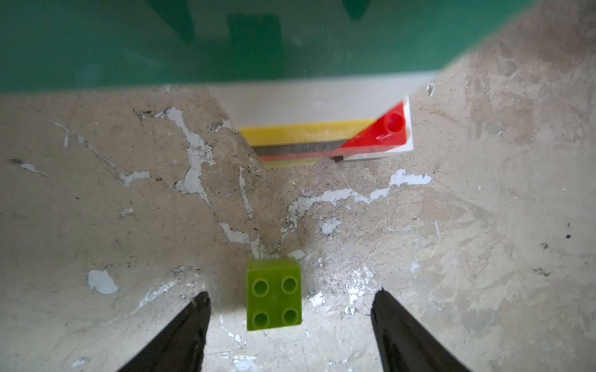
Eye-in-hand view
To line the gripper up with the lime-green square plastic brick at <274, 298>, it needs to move 1.2 cm left.
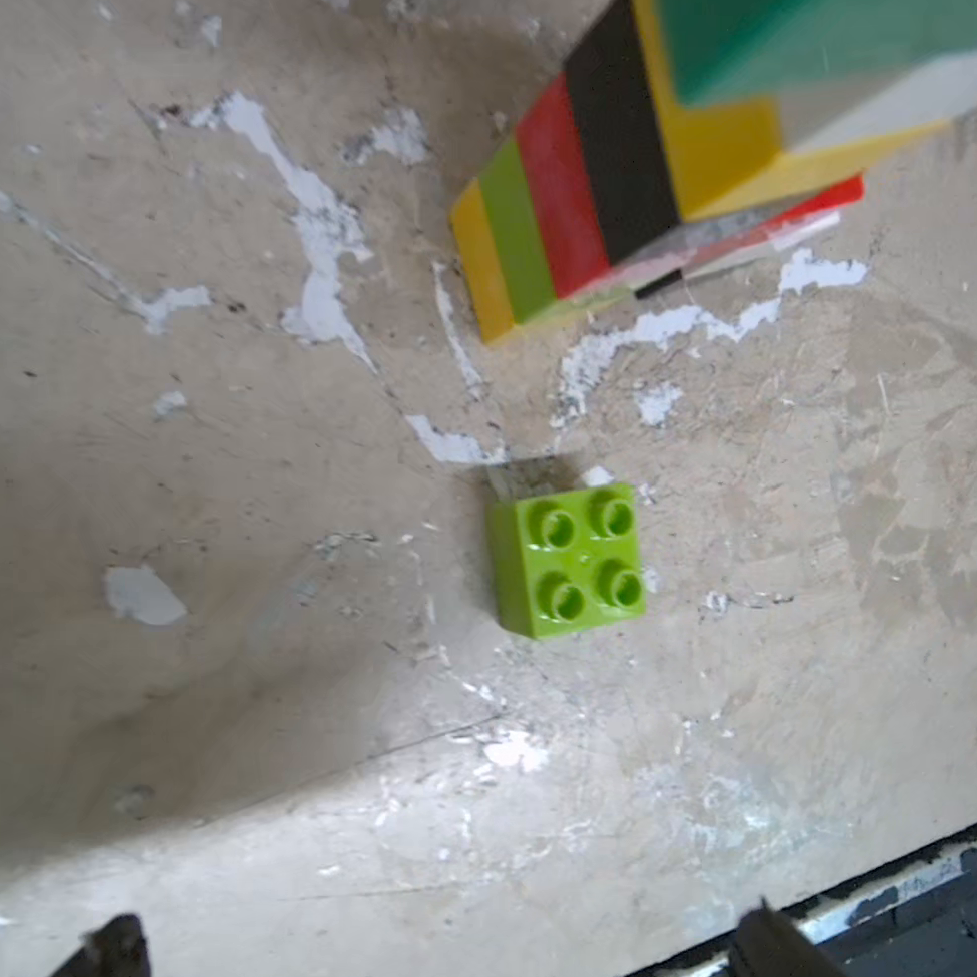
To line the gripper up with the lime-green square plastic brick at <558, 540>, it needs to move 2.4 cm right.
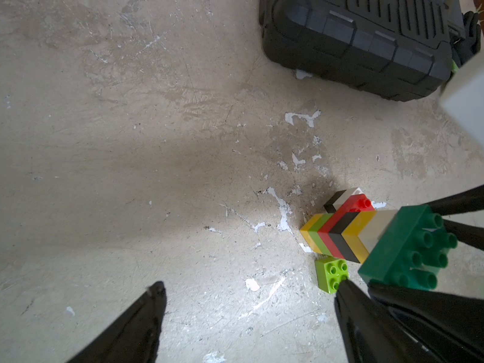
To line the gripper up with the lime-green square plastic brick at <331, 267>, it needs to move 8.8 cm right.
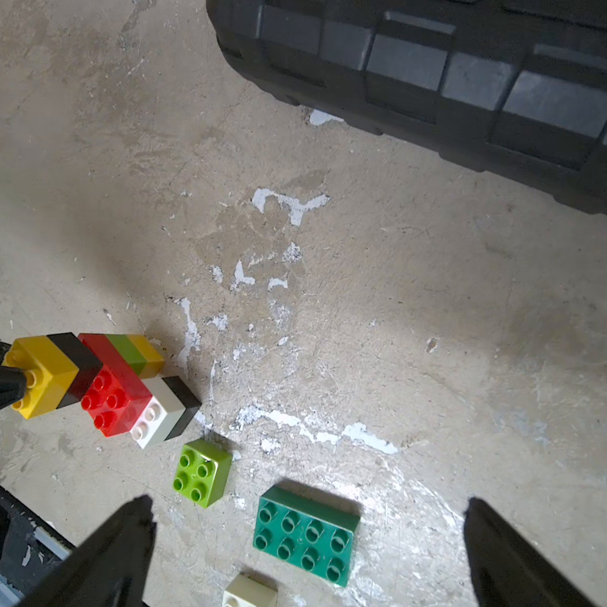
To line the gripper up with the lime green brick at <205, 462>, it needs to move 6.8 cm left.
